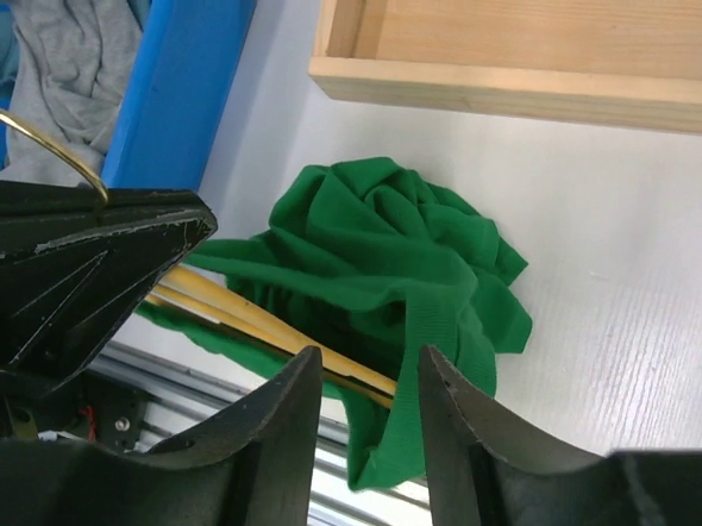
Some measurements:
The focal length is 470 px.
**Would tapping the blue bin at (186, 62) from the right move it closer to the middle of the image?**
no

**Viewed in portrait after a clockwise quarter-turn, does the blue bin at (186, 62) lie toward the bottom or top?**
top

